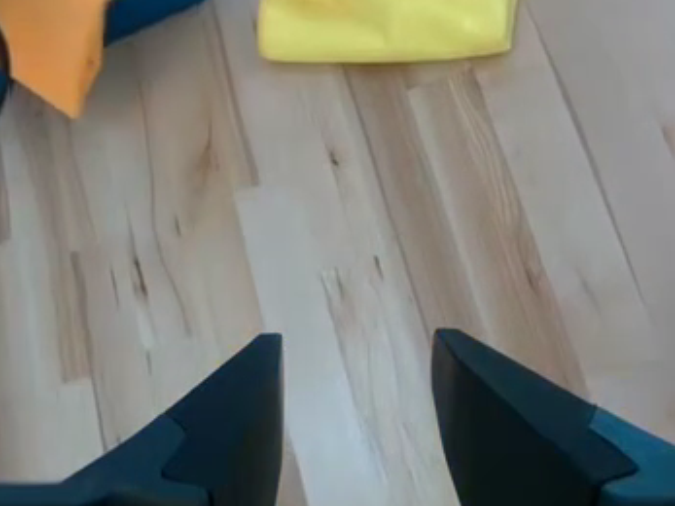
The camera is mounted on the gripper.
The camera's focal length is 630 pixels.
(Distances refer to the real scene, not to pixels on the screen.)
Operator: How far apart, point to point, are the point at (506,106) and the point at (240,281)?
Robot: 20.4 cm
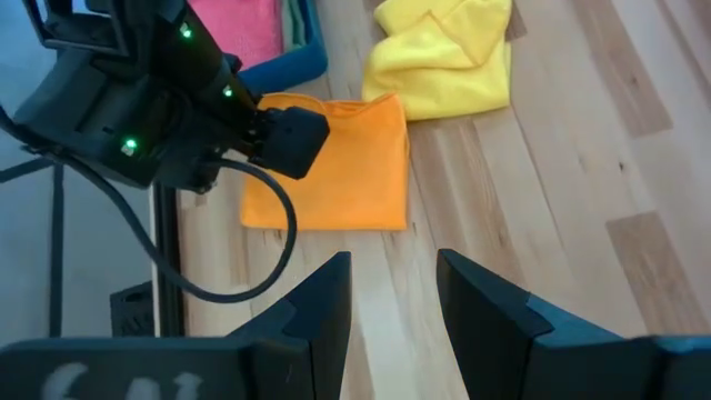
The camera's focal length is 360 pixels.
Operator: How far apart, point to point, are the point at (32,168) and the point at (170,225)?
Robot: 194.7 cm
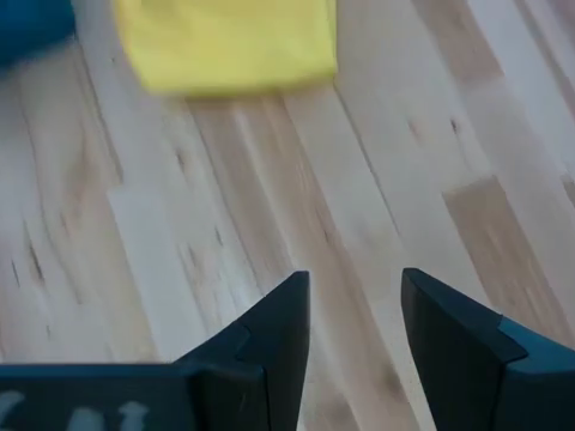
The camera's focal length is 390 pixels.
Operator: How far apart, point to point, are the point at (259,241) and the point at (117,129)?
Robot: 16.6 cm
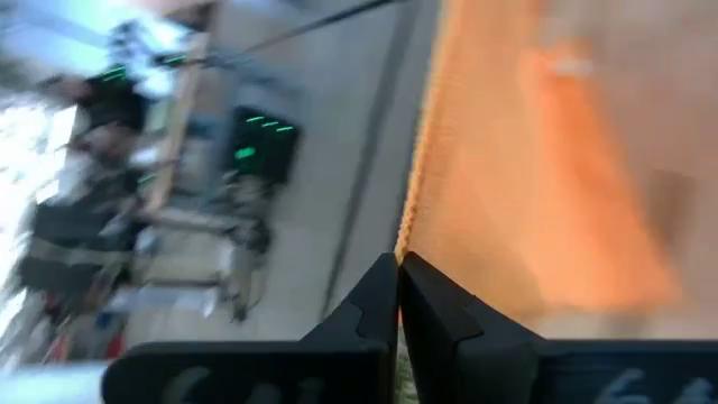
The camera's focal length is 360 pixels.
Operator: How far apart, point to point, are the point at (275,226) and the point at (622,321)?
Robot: 268.9 cm
